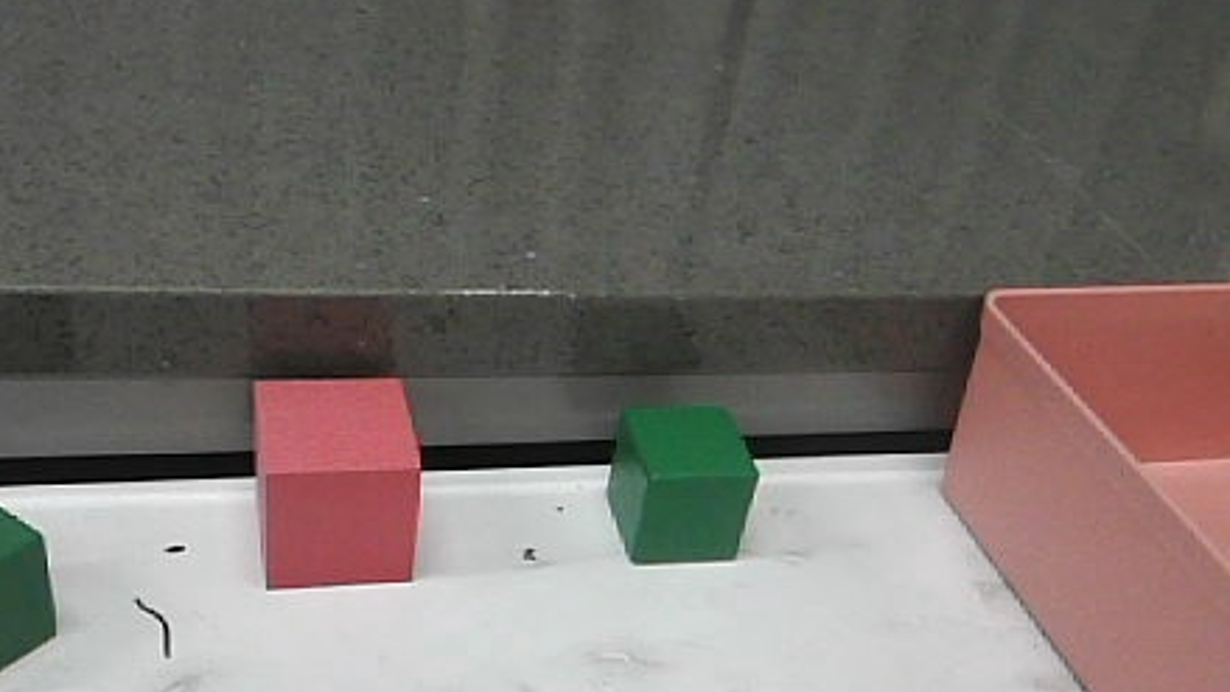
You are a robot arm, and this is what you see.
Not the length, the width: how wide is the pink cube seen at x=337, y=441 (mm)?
60 mm
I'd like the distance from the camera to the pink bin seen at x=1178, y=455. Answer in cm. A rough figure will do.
70 cm
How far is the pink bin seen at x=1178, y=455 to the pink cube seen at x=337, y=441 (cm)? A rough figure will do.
43 cm
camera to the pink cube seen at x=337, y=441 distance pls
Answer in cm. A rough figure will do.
53 cm
